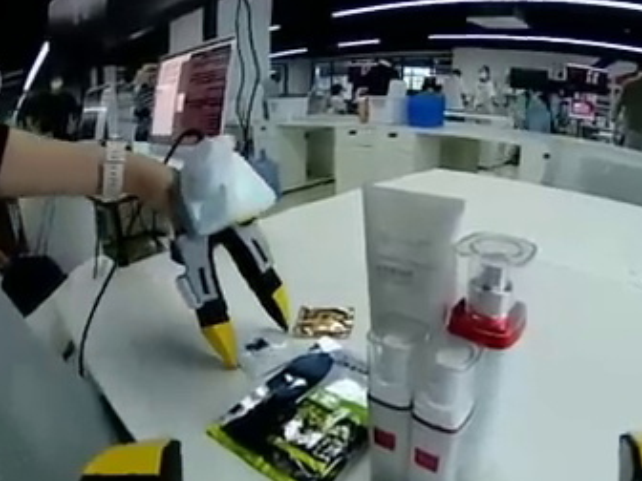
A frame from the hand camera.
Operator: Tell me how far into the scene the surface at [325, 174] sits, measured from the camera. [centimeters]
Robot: 395.7
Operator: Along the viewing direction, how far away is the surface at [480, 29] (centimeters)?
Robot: 463.4
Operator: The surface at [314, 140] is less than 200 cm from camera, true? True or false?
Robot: False.
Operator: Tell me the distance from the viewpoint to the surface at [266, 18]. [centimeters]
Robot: 449.3
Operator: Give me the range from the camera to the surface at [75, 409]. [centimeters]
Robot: 31.2
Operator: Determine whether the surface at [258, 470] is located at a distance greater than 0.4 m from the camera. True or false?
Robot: False.
